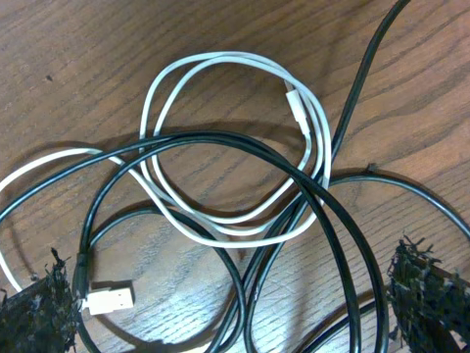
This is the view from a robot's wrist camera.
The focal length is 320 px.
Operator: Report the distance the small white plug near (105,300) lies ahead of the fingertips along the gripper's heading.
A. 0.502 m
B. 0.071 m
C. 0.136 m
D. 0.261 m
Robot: B
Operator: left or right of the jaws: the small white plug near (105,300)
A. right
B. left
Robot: B
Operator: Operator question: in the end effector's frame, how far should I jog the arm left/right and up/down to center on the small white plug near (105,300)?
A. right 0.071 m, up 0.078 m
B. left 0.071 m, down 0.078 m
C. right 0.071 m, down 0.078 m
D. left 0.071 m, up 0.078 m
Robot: B
